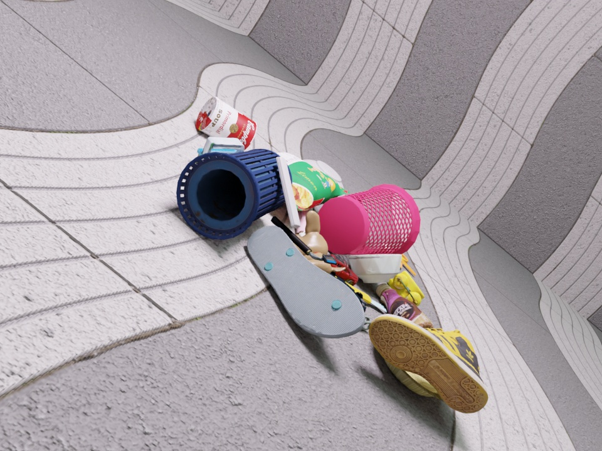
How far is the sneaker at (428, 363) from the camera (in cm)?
97.6
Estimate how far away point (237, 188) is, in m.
0.957
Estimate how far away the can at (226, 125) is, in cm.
135.0
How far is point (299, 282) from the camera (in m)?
0.920
